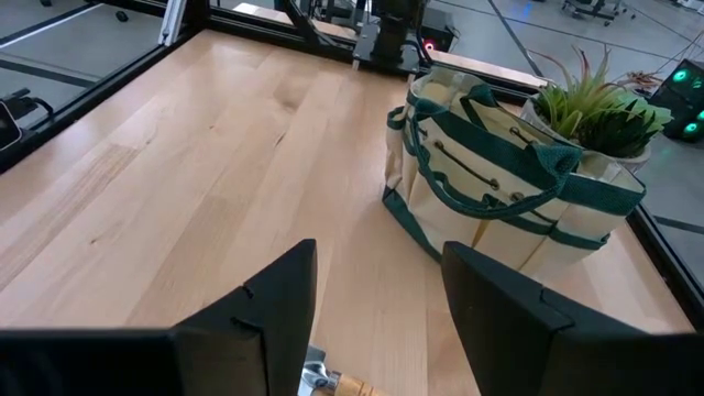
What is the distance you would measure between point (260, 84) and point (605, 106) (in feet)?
1.47

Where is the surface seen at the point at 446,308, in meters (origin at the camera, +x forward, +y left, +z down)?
(0.326, -0.087, 0.101)

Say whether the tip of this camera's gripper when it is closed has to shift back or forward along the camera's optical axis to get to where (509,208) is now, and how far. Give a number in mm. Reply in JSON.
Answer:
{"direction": "forward", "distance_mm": 151}

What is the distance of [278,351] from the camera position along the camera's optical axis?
2.68 inches

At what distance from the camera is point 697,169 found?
247.9cm

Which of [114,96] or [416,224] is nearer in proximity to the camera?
[416,224]

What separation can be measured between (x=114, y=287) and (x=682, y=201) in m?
2.86

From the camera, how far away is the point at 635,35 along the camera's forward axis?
4119mm

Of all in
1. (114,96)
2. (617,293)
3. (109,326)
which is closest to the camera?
(109,326)

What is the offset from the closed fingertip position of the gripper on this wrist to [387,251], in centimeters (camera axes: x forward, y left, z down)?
(25.3, -2.7, 3.5)

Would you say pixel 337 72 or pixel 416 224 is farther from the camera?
pixel 337 72

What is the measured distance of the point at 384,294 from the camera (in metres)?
0.32

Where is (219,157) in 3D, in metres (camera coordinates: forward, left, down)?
(0.413, 0.151, -0.046)

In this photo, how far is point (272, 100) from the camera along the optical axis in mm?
524

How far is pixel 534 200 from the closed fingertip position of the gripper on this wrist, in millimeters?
180

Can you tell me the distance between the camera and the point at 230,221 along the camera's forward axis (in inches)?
13.75

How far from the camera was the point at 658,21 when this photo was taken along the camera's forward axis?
4.51 m

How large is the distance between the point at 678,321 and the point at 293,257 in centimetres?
46.3

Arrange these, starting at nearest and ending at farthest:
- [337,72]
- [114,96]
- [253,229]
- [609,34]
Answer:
[253,229] → [114,96] → [337,72] → [609,34]

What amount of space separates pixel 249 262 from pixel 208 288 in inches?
1.61

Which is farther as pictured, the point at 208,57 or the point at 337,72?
the point at 337,72

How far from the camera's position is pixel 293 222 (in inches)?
14.33

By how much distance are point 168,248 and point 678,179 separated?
305.3 centimetres

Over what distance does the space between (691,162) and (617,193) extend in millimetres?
3236

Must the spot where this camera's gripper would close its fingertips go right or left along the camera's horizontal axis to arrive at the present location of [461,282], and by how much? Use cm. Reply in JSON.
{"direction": "right", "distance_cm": 1.8}

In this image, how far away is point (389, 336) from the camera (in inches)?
11.66

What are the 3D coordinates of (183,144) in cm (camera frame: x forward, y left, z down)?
(41.8, 19.6, -6.3)
